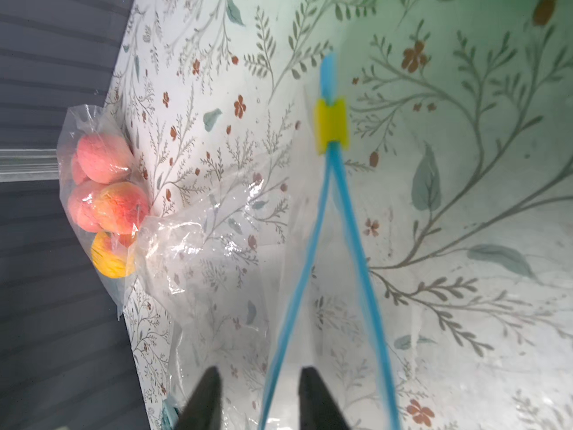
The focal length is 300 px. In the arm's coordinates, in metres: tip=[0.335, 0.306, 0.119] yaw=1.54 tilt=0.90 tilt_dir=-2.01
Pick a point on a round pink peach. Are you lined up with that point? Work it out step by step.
Round pink peach: at (105, 156)
Spot straight below the gripper: (411, 291)
Offset right in the image ≈ -0.381 m
Offset up in the image ≈ 0.073 m
Image right, in the arm's axes = (cos(yaw), sin(yaw)) = (cos(1.54), sin(1.54)) = (0.031, 1.000)
Image up, in the arm's axes = (-sin(yaw), cos(yaw)) = (-1.000, 0.031)
Move = offset right × image right + offset up × image up = -0.381 × (0.031, 1.000) + 0.073 × (-1.000, 0.031) = (-0.085, -0.379) m
Target = tip + move = (0.335, 0.306) + (-0.085, -0.379) = (0.250, -0.073) m
Distance to move = √((-0.085)² + (-0.379)²) = 0.388 m
Lined up (within 0.02 m)? 0.388 ≥ 0.02, so no
